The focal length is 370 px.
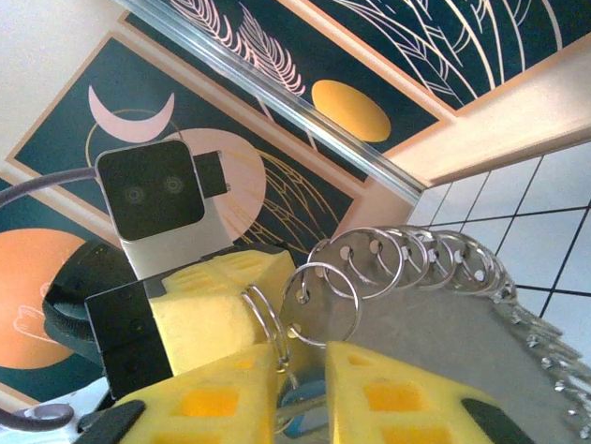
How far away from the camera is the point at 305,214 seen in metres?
0.81

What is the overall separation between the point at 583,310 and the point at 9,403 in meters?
0.88

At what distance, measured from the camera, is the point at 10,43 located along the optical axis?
2.311ft

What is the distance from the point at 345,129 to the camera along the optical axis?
0.80m

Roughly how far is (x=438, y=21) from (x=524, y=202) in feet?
0.83

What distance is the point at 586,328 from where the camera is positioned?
32.0cm

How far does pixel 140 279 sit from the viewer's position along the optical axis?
0.595ft

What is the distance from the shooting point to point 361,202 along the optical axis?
83.2cm

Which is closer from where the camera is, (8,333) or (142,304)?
(142,304)

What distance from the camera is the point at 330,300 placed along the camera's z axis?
0.365 feet

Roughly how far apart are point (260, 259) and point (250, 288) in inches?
1.24

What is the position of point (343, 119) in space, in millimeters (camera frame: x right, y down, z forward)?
(99, -213, 772)

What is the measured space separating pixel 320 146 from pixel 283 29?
269mm

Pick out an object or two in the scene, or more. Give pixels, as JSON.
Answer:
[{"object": "blue key", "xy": [322, 415]}]

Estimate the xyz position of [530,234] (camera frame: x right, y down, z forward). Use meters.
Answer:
(0.282, 0.015, 0.442)

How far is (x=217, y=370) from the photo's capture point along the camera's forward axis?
75mm

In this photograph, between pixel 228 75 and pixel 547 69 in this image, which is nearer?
pixel 547 69

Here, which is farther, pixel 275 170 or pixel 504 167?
pixel 275 170
